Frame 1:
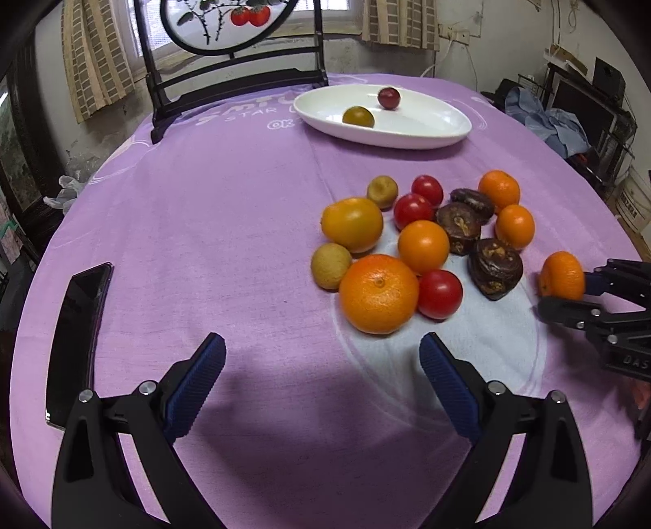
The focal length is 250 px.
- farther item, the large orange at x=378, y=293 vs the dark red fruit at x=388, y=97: dark red fruit
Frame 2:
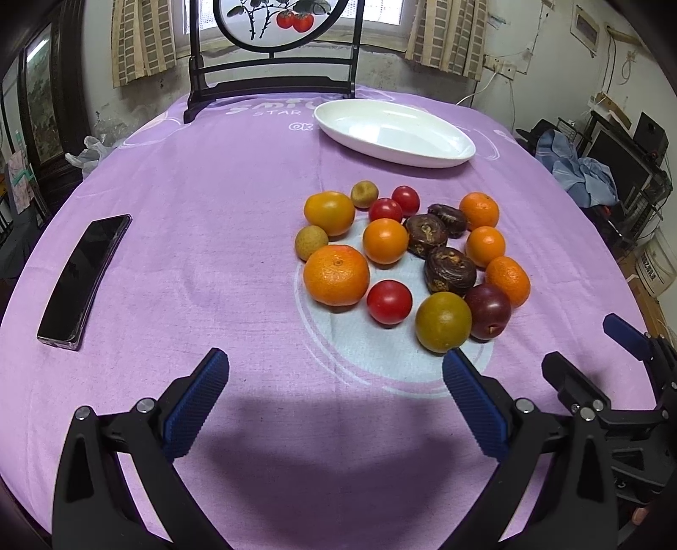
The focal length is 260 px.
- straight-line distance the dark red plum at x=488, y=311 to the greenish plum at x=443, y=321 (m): 0.038
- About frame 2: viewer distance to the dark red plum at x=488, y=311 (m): 0.151
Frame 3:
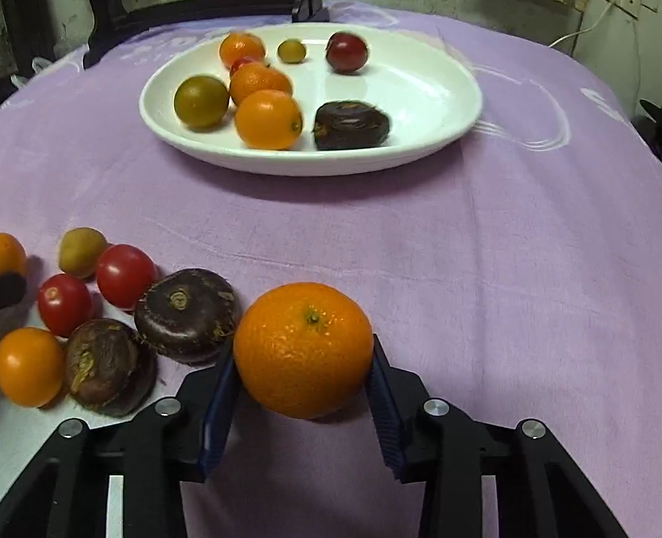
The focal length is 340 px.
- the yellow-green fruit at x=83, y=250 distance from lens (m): 0.132
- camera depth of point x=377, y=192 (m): 0.185
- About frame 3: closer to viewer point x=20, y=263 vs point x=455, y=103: point x=20, y=263
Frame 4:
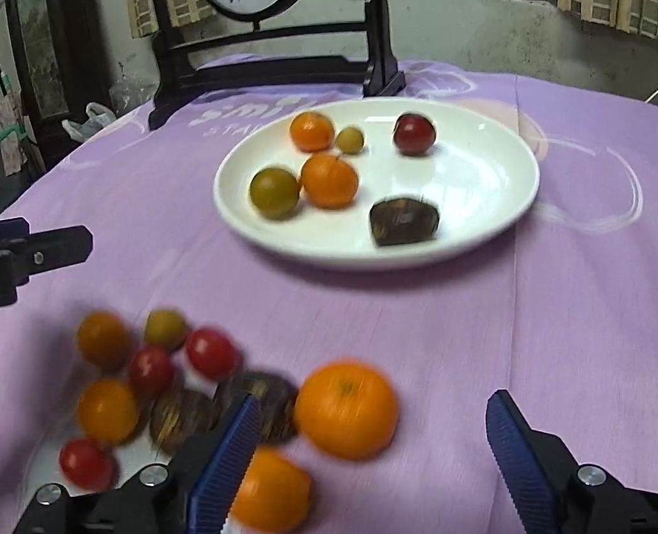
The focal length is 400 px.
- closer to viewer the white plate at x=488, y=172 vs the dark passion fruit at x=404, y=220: dark passion fruit
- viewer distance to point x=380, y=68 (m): 0.427
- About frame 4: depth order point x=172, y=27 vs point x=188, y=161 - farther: point x=172, y=27
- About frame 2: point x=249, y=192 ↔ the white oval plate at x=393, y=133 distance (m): 0.271
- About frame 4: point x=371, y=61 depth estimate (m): 0.414
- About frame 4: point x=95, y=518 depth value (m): 0.063
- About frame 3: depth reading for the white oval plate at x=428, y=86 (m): 0.247
